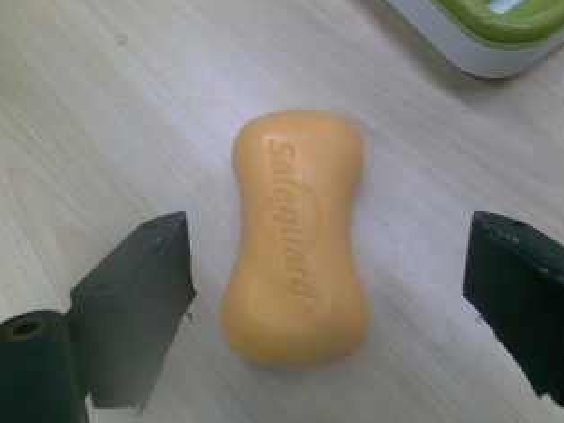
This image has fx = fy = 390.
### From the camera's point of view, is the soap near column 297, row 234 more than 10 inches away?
No.

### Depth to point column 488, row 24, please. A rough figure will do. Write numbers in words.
Six inches.

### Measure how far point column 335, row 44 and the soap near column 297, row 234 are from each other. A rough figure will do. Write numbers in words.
Four inches.

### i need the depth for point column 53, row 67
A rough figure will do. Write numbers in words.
Eight inches.

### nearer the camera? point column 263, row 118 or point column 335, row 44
Point column 263, row 118.

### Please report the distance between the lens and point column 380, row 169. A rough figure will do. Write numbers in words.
Seven inches.

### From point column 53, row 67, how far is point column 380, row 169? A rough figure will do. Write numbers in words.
Seven inches.

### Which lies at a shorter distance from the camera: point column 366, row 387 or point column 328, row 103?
Point column 366, row 387.

